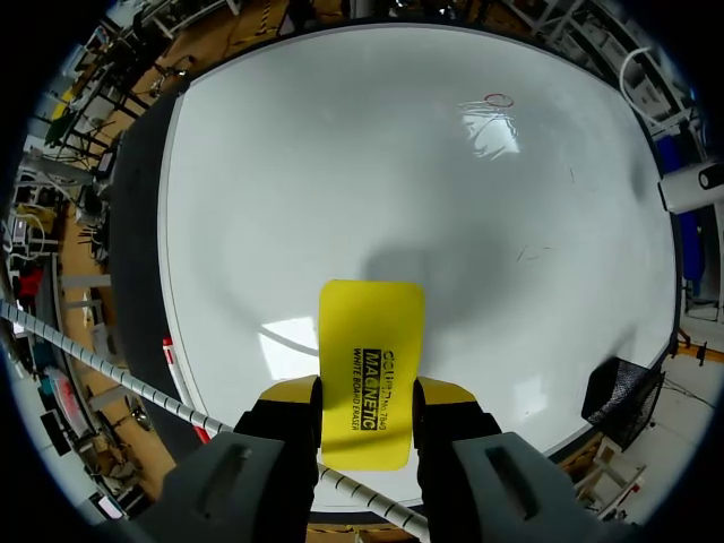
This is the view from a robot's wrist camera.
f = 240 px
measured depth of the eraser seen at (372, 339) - 10.3 centimetres
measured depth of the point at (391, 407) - 9.9 centimetres
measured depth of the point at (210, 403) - 18.2 centimetres
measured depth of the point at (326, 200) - 17.6 centimetres
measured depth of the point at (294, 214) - 17.7 centimetres
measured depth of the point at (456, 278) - 17.5 centimetres
